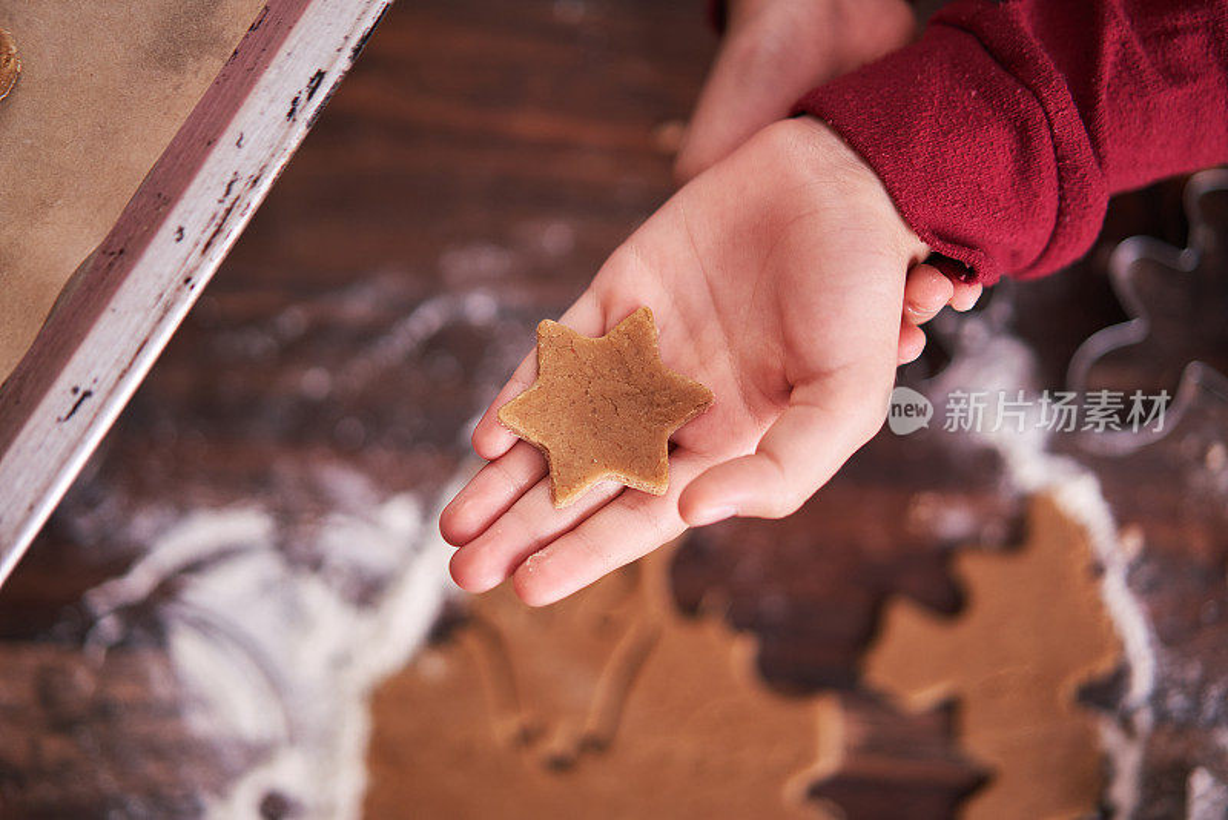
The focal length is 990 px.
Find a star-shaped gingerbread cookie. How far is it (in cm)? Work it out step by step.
Position in the image: (604, 407)
Edge pixels: (522, 438), (693, 380)
Size in the image = √((693 − 522)² + (438 − 380)²) = 181 px
Real size ≈ 4.7 cm
Depth = focal length × real size ÷ size in the image = 990 × 4.7 ÷ 181 = 25.7 cm
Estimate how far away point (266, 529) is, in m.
0.375
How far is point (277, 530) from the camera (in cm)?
37.5
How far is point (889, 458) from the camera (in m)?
0.388
